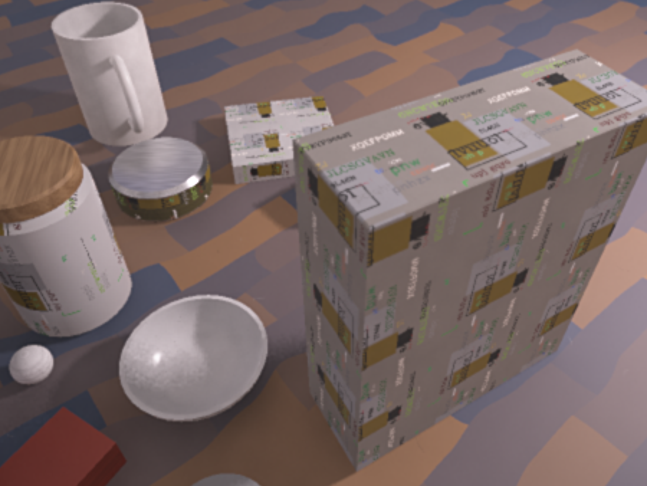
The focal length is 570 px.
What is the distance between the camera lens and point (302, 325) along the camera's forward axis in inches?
17.18

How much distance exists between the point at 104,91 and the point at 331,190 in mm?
403

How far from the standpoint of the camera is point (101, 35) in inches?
22.99

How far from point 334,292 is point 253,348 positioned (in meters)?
0.155

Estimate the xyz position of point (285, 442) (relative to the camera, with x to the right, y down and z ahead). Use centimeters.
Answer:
(-2.4, 12.7, 37.5)

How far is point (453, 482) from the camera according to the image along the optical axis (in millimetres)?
353

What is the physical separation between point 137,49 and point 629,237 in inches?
18.92

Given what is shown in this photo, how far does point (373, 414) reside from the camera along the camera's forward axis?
12.42 inches

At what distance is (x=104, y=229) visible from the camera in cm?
40.4

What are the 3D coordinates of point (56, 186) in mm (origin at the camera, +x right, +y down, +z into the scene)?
(-158, -34, 355)

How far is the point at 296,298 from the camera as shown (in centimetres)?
45.4

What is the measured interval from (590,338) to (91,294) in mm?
362

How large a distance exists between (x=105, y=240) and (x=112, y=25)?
28.1 centimetres

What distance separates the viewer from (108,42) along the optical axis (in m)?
0.517

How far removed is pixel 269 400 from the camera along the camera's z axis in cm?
39.5

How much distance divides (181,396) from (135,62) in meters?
0.320

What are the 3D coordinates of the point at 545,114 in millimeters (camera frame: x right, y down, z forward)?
(102, -59, 254)

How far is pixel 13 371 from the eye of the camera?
395 mm
